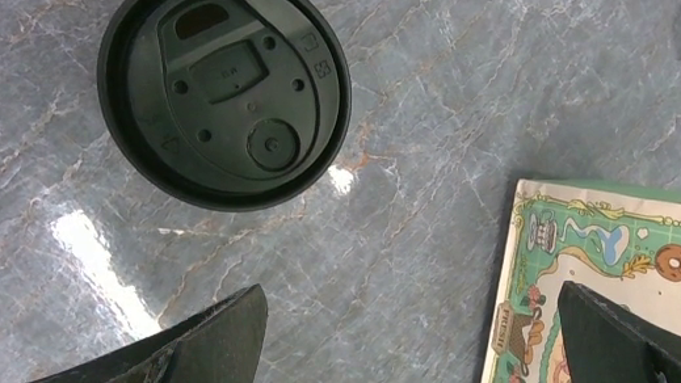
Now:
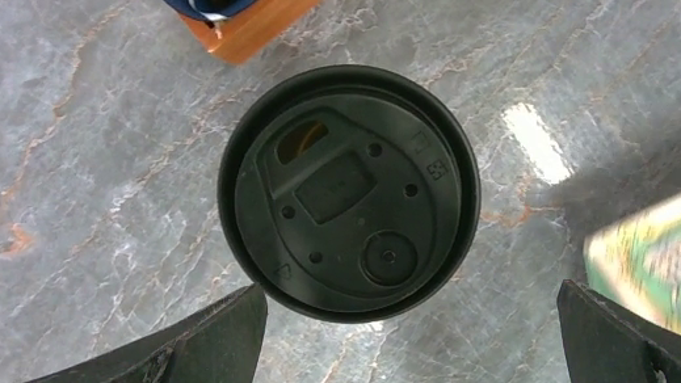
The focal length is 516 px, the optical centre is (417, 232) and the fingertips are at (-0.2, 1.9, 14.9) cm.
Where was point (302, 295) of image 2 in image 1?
[187, 171]
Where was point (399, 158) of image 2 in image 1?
[290, 53]
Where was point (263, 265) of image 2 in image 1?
[150, 137]
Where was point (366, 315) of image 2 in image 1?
[243, 201]
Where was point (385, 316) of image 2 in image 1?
[262, 204]
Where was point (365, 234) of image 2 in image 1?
[254, 119]
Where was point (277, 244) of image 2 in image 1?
[167, 117]
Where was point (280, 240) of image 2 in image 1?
[170, 113]
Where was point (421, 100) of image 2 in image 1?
[308, 11]
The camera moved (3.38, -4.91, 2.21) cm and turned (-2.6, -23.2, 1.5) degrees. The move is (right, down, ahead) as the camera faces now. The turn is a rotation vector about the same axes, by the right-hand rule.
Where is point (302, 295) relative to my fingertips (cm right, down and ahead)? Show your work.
Match in image 1: (187, 171)
Lens distortion: small
With the camera's turn undone = (187, 171) rotated by (2.6, 23.2, -1.5) degrees = (407, 156)
Parallax in y = 156 - 295 = -139 px
Pixels from centre = 156 - 232 = -76 px
Depth = (focal length * move down - pixels from centre * move ahead) / parallax = (516 * (-4.91) - (-76) * 2.21) / (-139) = (-2533.56 - (-167.96)) / (-139) = -2365.6 / (-139) = 17.0 cm
Right of the camera = (x - centre x) * depth / focal length = (302 - 417) * 17.0 / 516 = -3.8 cm
Down from the camera = (y - centre y) * depth / focal length = (295 - 232) * 17.0 / 516 = 2.1 cm
From the fingertips = (right, down, depth) - fingertips = (-3.8, 2.1, 17.0) - (-0.2, 1.9, 14.9) = (-3.6, 0.2, 2.1) cm
Between the fingers? maybe
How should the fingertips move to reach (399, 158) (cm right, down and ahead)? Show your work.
Match in image 1: (290, 53)
Lens distortion: small
With the camera's turn undone = (290, 53) rotated by (2.6, 23.2, -1.5) degrees = (497, 30)
Parallax in y = 30 - 158 = -128 px
Pixels from centre = 30 - 232 = -202 px
Depth = (focal length * move down - pixels from centre * move ahead) / parallax = (516 * (-4.91) - (-202) * 2.21) / (-128) = (-2533.56 - (-446.42)) / (-128) = -2087.14 / (-128) = 16.3 cm
Right of the camera = (x - centre x) * depth / focal length = (399 - 417) * 16.3 / 516 = -0.6 cm
Down from the camera = (y - centre y) * depth / focal length = (158 - 232) * 16.3 / 516 = -2.3 cm
From the fingertips = (right, down, depth) - fingertips = (-0.6, -2.3, 16.3) - (-0.2, 1.9, 14.9) = (-0.4, -4.2, 1.4) cm
Between the fingers? no
